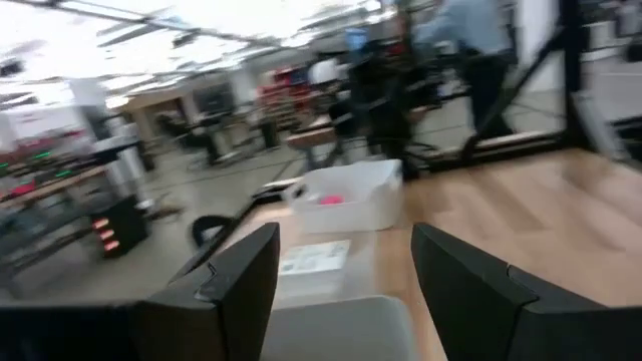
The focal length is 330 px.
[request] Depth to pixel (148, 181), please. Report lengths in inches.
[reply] About 182.3 in.
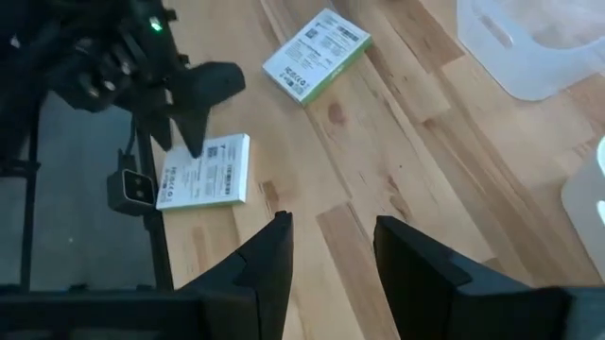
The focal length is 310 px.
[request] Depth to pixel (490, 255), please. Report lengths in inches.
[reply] About 10.2 in.
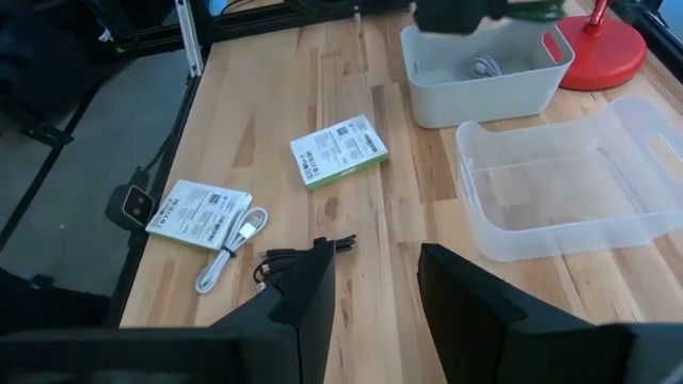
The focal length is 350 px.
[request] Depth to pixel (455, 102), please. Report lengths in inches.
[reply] About 17.3 in.
